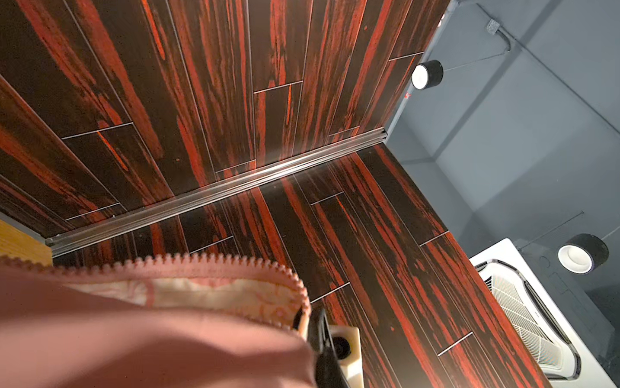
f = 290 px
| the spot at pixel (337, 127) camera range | 838 mm. |
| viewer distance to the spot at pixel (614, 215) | 2027 mm. |
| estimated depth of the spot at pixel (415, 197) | 873 mm. |
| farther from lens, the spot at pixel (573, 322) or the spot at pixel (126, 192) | The spot at pixel (573, 322). |
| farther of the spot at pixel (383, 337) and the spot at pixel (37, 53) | The spot at pixel (383, 337). |
